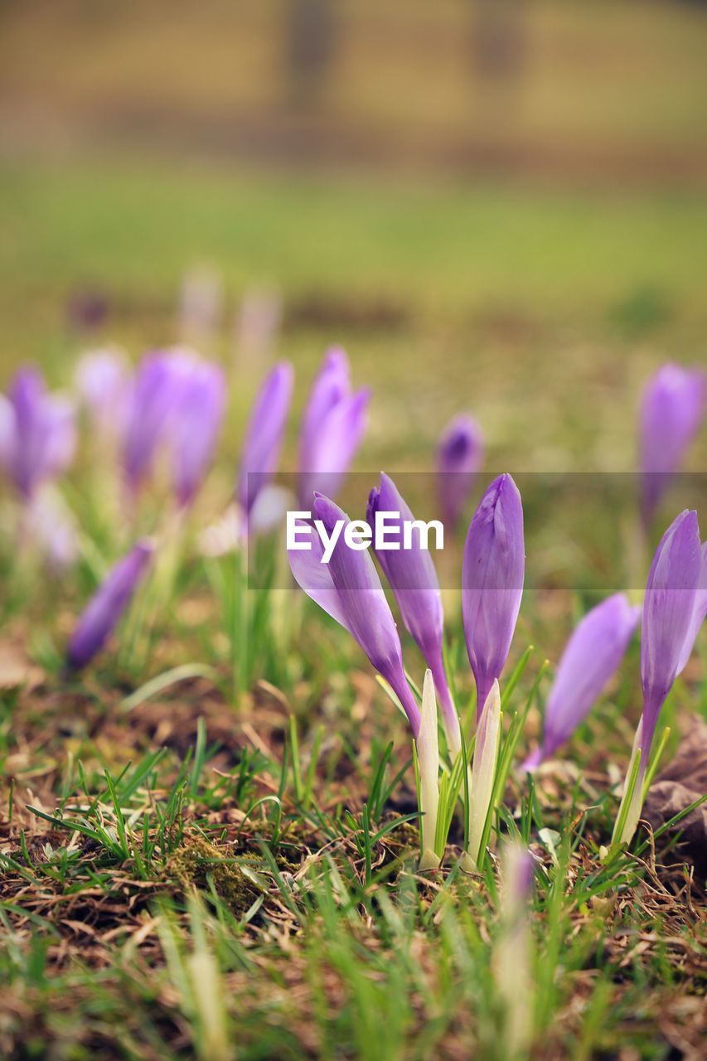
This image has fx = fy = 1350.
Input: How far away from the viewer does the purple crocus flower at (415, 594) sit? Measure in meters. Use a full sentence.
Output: Seen from the camera, the purple crocus flower at (415, 594) lies at a depth of 0.382 m.
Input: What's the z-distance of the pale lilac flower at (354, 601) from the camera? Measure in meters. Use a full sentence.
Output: The estimated depth of the pale lilac flower at (354, 601) from the camera is 0.372 m.
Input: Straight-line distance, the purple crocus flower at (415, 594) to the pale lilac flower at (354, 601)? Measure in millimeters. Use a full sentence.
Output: The estimated distance from the pale lilac flower at (354, 601) to the purple crocus flower at (415, 594) is 21 mm.
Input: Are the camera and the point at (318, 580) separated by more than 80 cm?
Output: no
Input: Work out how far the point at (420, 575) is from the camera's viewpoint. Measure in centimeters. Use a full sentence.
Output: The camera sees the point at (420, 575) at a depth of 38.1 cm.
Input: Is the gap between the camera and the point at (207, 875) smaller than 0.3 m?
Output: no
